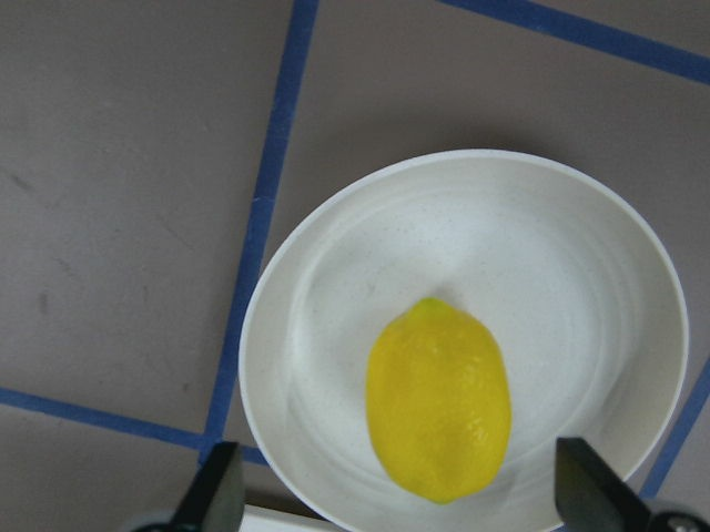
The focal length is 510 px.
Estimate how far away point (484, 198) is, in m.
0.227
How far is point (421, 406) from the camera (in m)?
0.194
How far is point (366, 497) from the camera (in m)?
0.265
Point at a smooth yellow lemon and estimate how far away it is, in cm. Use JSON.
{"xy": [438, 399], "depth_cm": 19.2}
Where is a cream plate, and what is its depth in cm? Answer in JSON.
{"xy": [332, 334], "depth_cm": 24.9}
